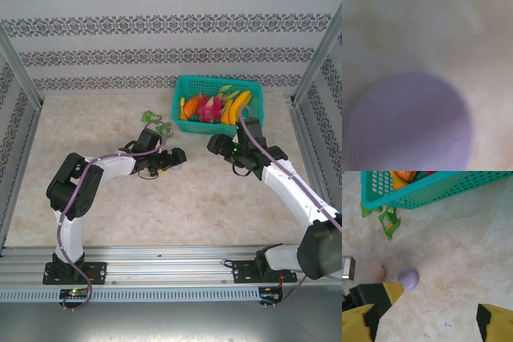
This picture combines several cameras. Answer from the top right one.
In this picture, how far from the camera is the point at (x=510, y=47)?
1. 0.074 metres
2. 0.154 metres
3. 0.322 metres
2. 0.154 metres
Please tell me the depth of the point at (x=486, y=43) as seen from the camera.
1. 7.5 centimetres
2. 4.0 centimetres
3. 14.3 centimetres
3. 14.3 centimetres
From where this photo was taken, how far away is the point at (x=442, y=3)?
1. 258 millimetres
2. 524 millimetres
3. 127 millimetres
3. 127 millimetres
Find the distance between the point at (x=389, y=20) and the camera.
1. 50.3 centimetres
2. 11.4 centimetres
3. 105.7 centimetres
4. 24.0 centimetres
2. 11.4 centimetres
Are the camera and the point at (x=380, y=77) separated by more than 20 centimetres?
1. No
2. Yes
1. No
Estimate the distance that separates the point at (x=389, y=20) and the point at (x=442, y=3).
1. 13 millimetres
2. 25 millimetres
2. 25 millimetres
